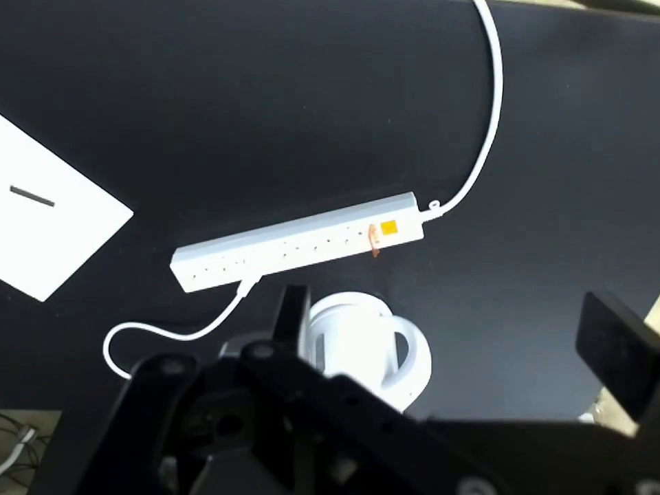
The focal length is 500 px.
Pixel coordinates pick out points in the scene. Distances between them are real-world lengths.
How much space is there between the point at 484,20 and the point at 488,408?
2.178 feet

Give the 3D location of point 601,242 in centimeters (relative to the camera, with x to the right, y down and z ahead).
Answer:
(37.8, -0.7, 68.6)

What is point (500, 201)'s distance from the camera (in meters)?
0.645

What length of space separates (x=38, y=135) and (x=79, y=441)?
594mm

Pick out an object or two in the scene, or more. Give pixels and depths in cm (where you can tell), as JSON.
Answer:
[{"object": "extension cable", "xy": [298, 241]}, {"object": "black table", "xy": [218, 137], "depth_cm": 59.1}]

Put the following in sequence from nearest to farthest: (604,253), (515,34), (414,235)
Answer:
(515,34) < (414,235) < (604,253)

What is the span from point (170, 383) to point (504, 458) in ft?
0.213

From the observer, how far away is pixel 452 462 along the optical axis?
2.87 inches

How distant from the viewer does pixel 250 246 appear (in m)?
0.638

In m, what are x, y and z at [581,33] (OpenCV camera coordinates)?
(0.268, -0.228, 0.528)

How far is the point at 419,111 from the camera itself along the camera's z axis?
0.576 m

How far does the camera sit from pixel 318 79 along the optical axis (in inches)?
21.79

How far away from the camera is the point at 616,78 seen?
55.6 centimetres

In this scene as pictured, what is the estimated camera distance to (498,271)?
0.713 metres

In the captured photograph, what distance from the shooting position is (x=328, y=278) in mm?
713

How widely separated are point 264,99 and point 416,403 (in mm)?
591

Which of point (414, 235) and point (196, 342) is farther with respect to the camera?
point (196, 342)
